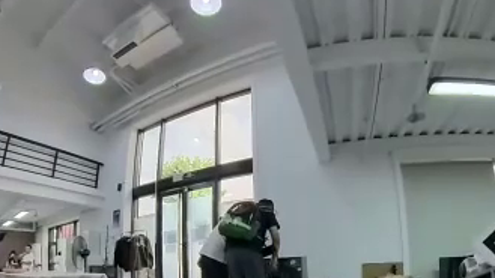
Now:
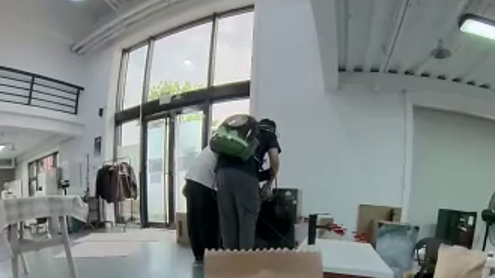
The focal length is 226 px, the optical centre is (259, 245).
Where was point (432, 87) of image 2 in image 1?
[416, 144]
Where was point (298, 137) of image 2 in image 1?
[298, 209]
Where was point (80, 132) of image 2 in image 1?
[100, 205]
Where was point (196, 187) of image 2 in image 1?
[209, 261]
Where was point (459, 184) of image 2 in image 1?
[456, 229]
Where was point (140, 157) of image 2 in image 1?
[156, 229]
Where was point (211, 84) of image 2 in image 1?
[218, 163]
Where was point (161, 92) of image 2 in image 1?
[174, 168]
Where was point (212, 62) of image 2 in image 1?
[218, 142]
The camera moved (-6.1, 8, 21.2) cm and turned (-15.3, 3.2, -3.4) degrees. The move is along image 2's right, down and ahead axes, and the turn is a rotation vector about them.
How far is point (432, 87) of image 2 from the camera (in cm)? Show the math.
In image 1: (416, 144)
Lens distortion: too large to triangulate
Estimated depth ≈ 230.8 cm
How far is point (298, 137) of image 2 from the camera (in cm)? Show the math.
In image 1: (298, 209)
Lens distortion: too large to triangulate
Estimated depth ≈ 310.6 cm
